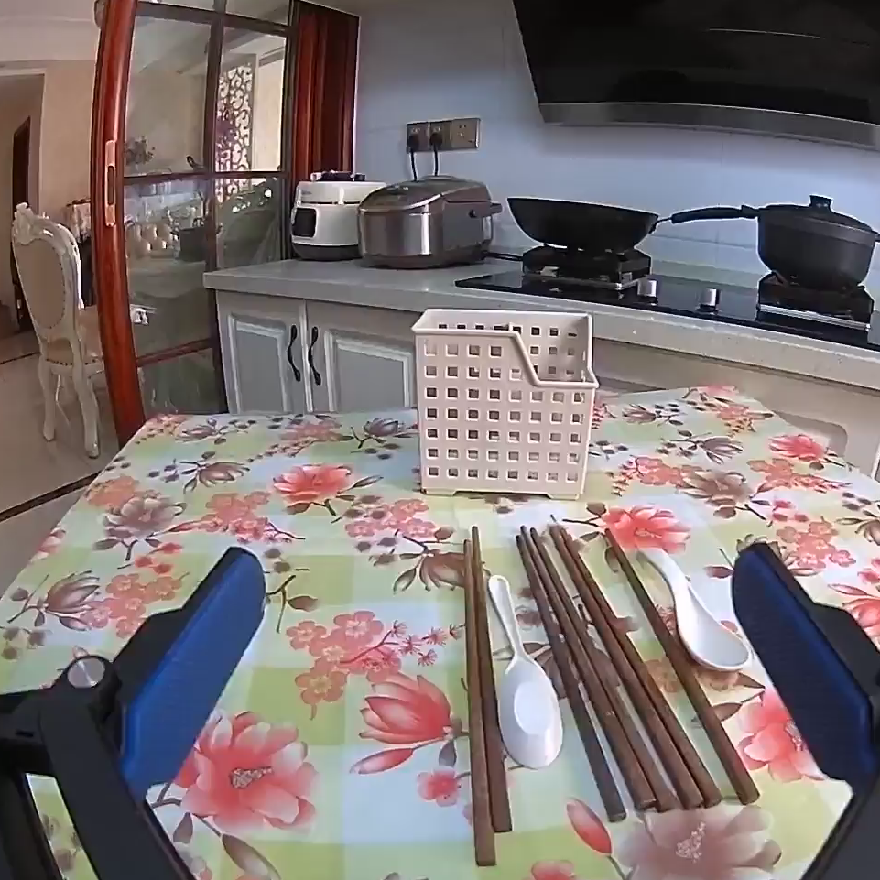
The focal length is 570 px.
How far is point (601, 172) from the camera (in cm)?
133.8
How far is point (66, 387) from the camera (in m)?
2.198
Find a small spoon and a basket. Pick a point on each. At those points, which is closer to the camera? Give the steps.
Small spoon: pixel (528, 711), depth ≈ 24.9 cm
Basket: pixel (503, 384), depth ≈ 44.8 cm
Comparison: 24.9 < 44.8
Closer to the camera: small spoon
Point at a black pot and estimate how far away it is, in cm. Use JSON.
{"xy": [819, 247], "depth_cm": 81.3}
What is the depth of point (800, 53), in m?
0.866
